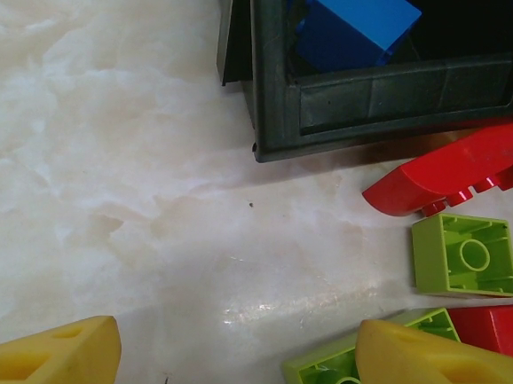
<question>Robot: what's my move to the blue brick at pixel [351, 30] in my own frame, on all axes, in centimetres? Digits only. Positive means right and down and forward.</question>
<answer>(4.7, -7.5, 9.6)</answer>
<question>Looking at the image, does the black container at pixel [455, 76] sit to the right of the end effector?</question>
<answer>Yes</answer>
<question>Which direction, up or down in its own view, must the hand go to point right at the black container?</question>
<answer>up</answer>
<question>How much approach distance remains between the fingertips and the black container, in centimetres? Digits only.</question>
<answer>7.2</answer>
